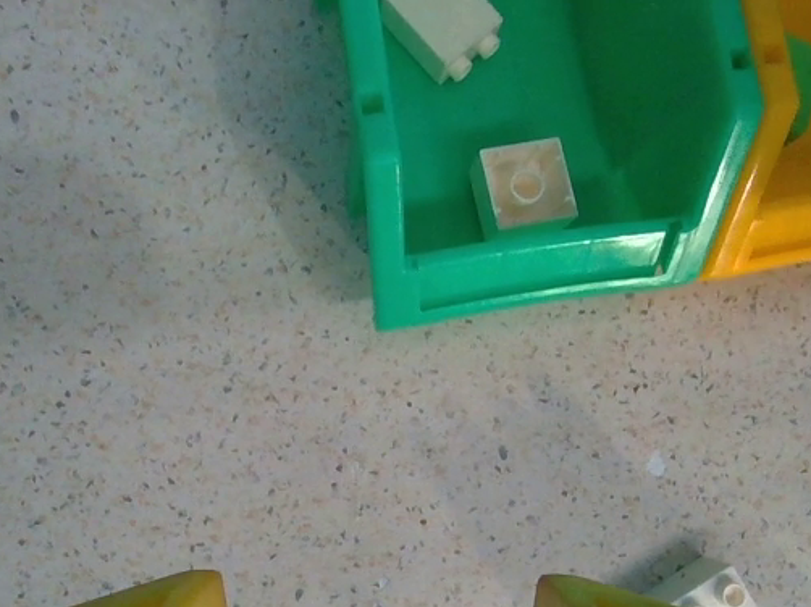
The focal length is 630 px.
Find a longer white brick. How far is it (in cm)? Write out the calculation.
Pixel: (441, 26)
Edges: (394, 37), (498, 37)
Span in pixels = 498 − 394 = 104 px
True span ≈ 4.2 cm
Depth = focal length × true span ÷ span in pixels = 630 × 4.2 ÷ 104 = 25.4 cm
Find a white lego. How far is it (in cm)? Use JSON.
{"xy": [714, 586], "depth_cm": 23.0}
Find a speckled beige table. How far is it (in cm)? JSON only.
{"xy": [94, 312], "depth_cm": 24.0}
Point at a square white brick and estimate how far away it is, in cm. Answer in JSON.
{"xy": [524, 184], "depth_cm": 23.4}
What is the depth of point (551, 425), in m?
0.25
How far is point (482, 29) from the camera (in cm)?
24.7
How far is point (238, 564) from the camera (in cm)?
23.5
